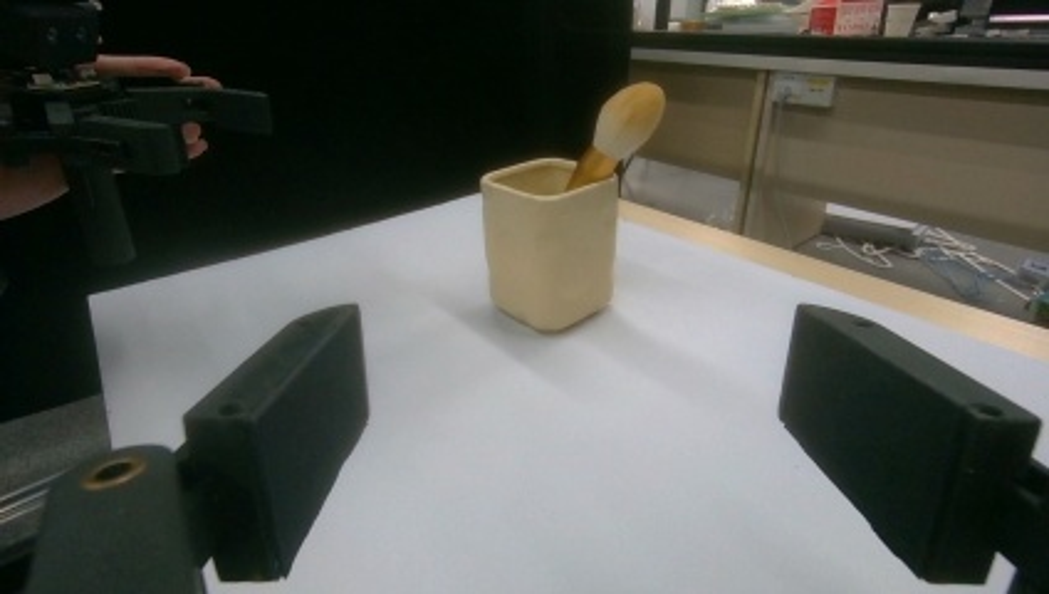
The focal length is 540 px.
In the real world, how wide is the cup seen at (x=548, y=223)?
About 0.096 metres.
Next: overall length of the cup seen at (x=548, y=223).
About 0.140 metres.
